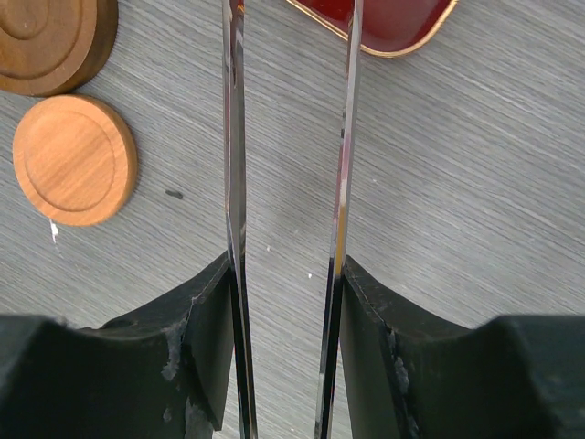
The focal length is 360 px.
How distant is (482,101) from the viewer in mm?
216

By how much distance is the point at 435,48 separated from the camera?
21.5 centimetres

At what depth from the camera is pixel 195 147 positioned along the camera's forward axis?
0.245 m

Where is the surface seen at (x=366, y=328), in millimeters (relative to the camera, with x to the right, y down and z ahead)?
(17, 26, 84)

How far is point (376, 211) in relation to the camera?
0.773 ft

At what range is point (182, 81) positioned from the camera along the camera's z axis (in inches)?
9.36

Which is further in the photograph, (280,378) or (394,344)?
(280,378)

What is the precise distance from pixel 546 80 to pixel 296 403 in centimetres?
27.2

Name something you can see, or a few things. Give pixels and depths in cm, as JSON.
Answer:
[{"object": "table", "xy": [475, 183], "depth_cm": 22.5}]

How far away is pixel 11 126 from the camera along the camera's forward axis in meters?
0.260

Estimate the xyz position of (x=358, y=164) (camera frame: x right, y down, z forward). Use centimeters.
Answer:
(4.2, -3.6, 23.2)

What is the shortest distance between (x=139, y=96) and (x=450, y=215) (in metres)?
0.222

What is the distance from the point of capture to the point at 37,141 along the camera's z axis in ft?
0.802

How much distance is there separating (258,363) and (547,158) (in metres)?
0.237

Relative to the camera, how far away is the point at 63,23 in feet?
0.725

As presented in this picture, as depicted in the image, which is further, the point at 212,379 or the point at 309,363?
the point at 309,363

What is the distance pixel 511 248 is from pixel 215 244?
0.648 feet

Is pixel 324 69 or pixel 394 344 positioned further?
pixel 324 69
